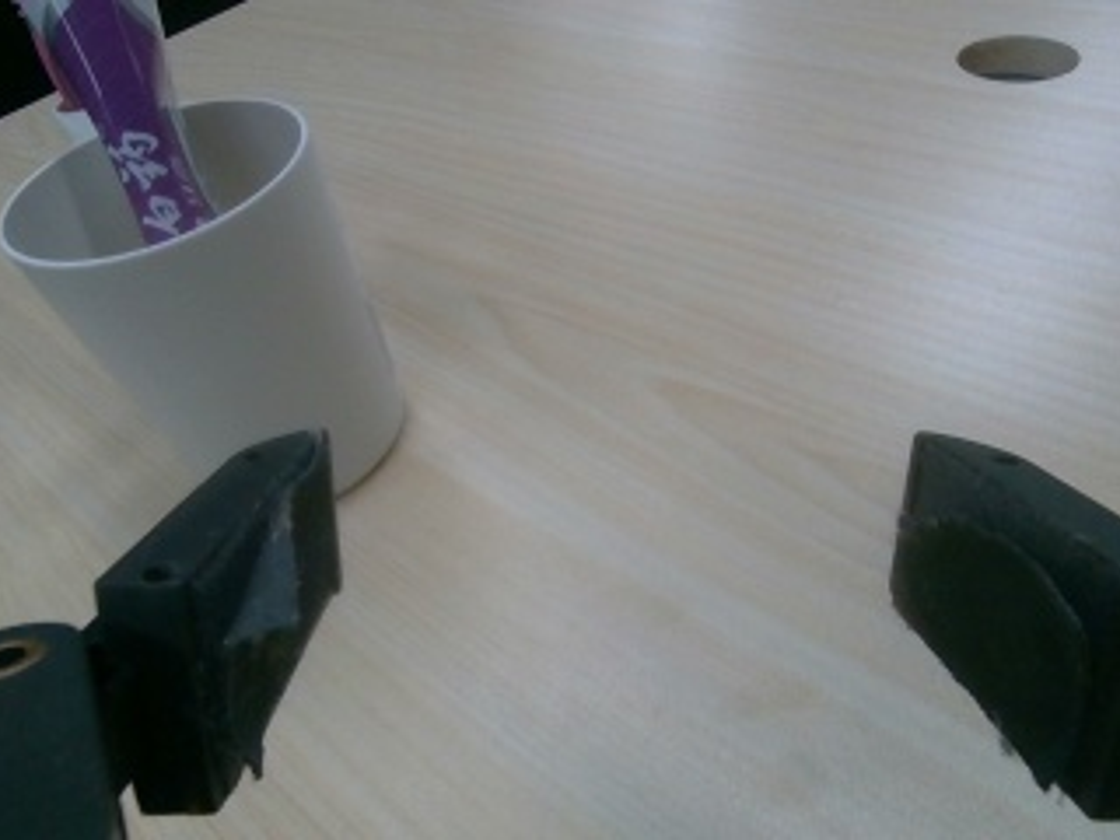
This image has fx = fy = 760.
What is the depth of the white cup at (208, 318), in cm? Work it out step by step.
True size ≈ 6.5 cm
Edges: (98, 359), (351, 267)
Size in pixels = √((351 - 98)² + (359 - 267)²) = 269 px
Depth = focal length · true size / size in pixels = 760 · 6.5 / 269 = 18.4 cm
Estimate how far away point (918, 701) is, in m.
0.17
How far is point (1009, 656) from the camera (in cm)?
7.9
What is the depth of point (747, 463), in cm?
21.8
